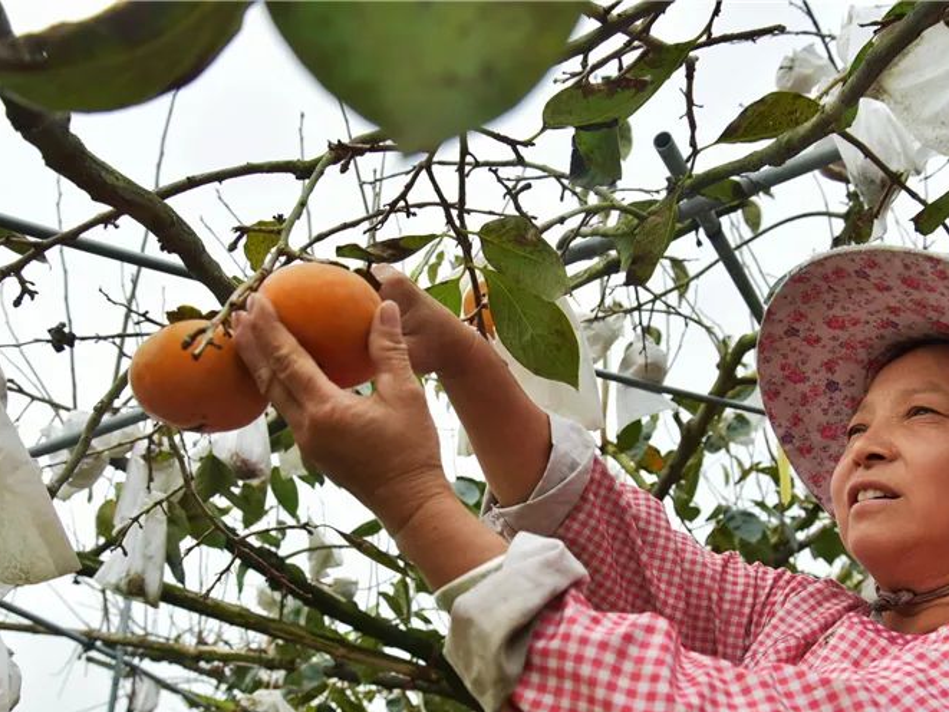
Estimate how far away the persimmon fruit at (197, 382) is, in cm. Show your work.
Opposite edges: (129, 382), (256, 382)
True span ≈ 6.5 cm
Span in the image = 256 - 129 = 127 px
Focal length ≈ 1080 px
Depth = focal length * true span / span in the image = 1080 * 6.5 / 127 = 55.3 cm
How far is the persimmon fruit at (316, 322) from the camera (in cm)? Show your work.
Opposite edges: (279, 268), (371, 377)
True span ≈ 7.2 cm
Span in the image = sqrt((371 - 279)^2 + (377 - 268)^2) = 143 px
Depth = focal length * true span / span in the image = 1080 * 7.2 / 143 = 54.4 cm
